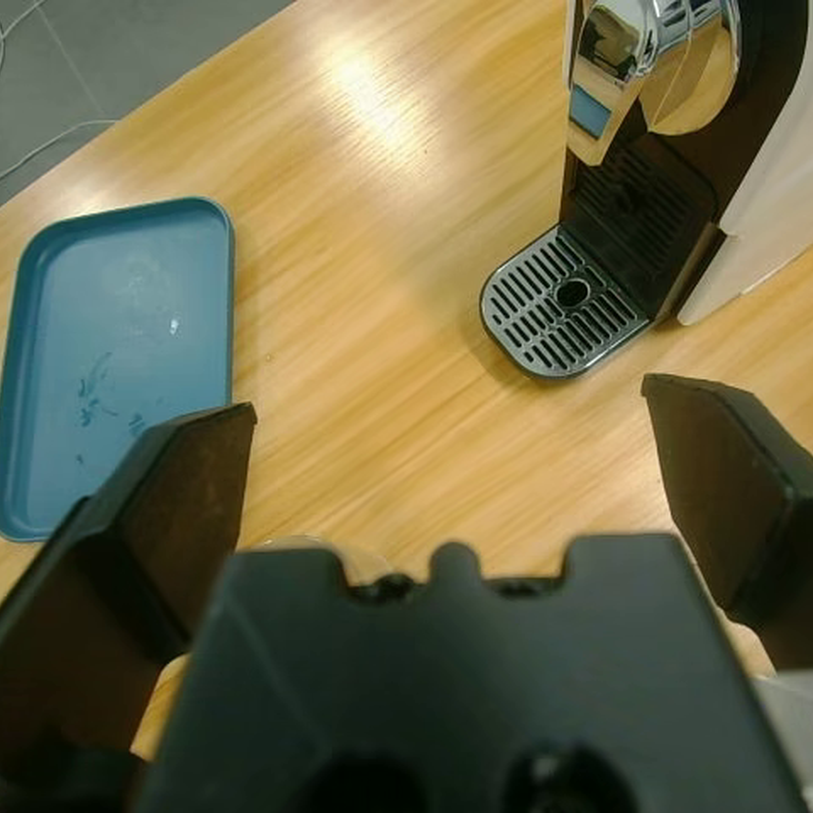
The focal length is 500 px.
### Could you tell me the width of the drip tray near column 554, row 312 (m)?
0.075 m wide.

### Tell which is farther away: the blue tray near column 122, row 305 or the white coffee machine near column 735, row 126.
The blue tray is further.

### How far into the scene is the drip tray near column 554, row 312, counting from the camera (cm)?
Roughly 29.6 cm.

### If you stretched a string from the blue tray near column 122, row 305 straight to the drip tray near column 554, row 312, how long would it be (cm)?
30.7 cm

